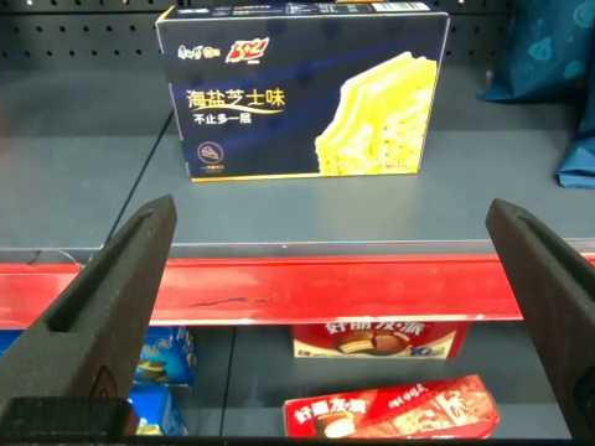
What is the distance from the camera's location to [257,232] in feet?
0.874

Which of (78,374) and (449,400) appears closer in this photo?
(78,374)

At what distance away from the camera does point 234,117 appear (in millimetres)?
289

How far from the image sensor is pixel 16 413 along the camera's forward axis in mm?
60

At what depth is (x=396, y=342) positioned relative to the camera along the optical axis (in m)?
0.661

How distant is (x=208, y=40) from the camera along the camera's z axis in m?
0.254

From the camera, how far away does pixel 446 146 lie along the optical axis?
1.129 ft

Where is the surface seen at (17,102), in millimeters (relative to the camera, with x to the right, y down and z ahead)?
(-296, -128, 429)

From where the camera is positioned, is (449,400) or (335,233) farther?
(449,400)

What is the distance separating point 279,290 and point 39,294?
0.506ft

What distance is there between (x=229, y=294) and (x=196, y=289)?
0.071ft

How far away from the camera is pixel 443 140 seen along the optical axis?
0.351m

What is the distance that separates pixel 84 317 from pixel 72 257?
20.3 centimetres

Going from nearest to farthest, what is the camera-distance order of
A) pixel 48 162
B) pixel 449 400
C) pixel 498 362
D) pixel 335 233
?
pixel 335 233 → pixel 48 162 → pixel 449 400 → pixel 498 362

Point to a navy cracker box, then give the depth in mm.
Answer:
(301, 92), 282 mm

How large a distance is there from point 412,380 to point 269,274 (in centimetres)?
49.7

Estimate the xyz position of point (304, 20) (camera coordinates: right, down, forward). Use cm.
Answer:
(0.4, -12.6, 25.0)

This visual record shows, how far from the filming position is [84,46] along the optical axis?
493 millimetres
